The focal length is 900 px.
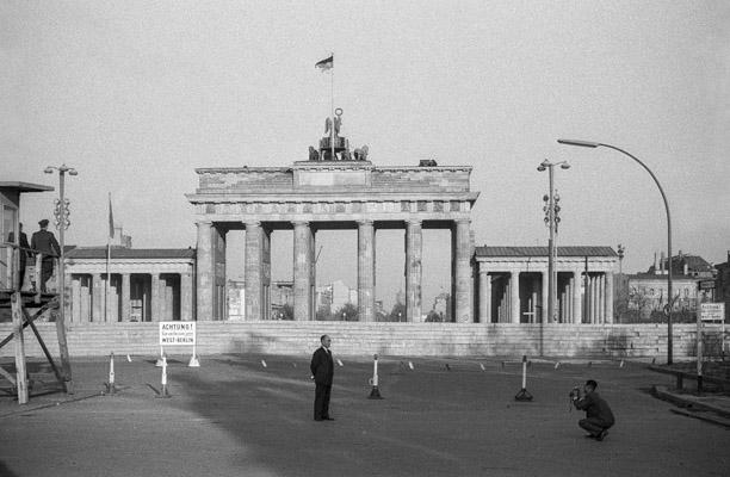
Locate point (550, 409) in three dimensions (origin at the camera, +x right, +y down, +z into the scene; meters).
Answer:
(4.57, 4.22, 22.28)

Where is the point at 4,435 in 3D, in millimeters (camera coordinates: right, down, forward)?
(-6438, 3523, 16141)

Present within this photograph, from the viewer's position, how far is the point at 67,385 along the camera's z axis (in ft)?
87.0

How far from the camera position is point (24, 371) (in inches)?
871

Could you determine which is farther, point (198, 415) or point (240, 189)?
point (240, 189)

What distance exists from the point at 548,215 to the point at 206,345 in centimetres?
2723

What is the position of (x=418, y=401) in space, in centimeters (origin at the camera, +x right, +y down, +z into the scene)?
(142, 437, 2427)

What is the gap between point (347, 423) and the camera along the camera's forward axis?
18.6 metres

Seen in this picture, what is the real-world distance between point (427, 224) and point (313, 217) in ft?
33.1

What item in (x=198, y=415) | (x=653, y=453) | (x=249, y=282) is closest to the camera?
(x=653, y=453)

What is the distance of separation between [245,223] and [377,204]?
11.5 metres

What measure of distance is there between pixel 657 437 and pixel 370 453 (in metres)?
5.91

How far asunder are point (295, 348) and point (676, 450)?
4029 cm

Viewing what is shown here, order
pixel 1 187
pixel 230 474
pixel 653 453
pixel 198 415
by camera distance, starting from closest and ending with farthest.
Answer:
pixel 230 474 → pixel 653 453 → pixel 198 415 → pixel 1 187

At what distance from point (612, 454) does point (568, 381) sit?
18.5 metres

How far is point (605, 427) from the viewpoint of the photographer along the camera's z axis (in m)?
16.3

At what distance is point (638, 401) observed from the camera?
985 inches

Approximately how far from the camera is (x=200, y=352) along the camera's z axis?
52.8m

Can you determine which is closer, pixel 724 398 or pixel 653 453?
pixel 653 453

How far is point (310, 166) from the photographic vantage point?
7756 centimetres

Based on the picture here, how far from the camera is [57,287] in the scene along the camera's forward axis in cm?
2839

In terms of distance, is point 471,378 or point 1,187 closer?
point 1,187

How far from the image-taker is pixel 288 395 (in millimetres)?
25812
